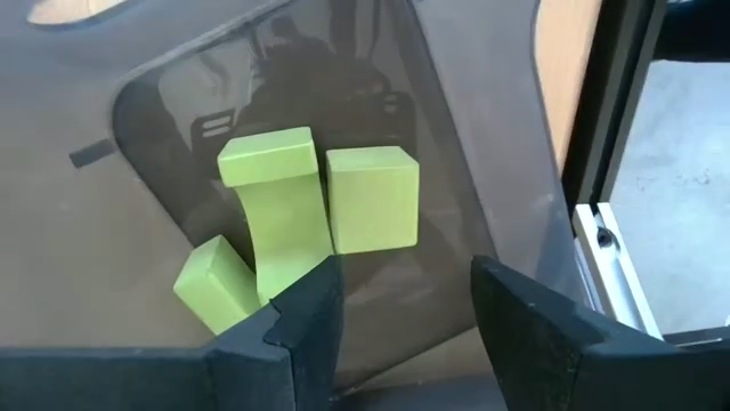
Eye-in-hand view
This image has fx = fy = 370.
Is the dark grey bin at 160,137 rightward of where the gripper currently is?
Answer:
no
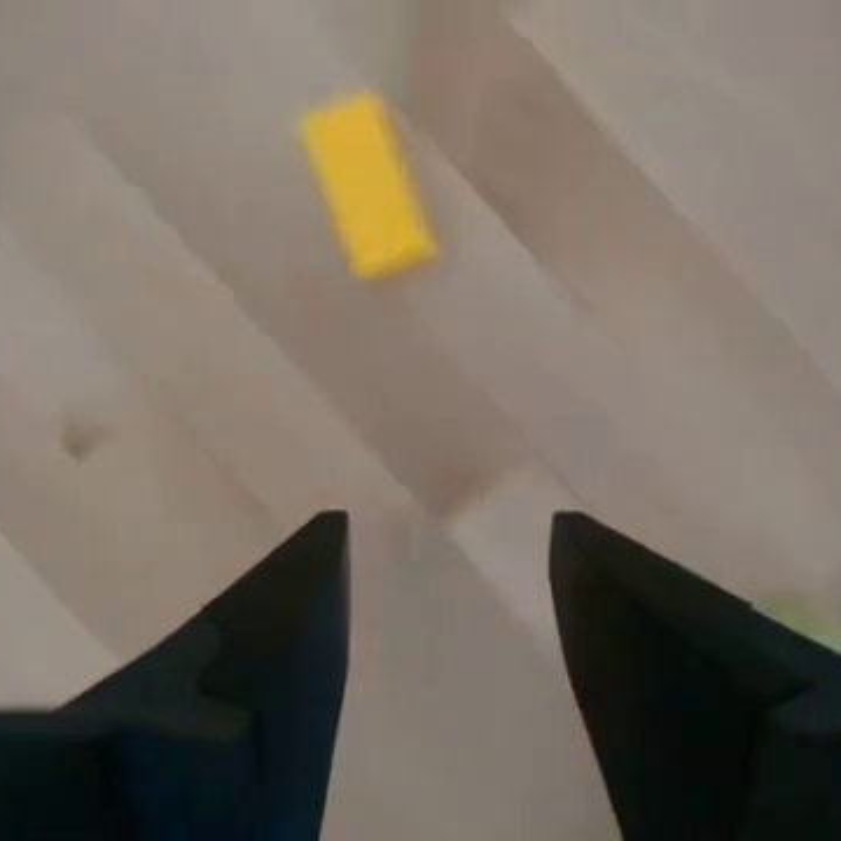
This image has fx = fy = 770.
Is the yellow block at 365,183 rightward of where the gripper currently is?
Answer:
no
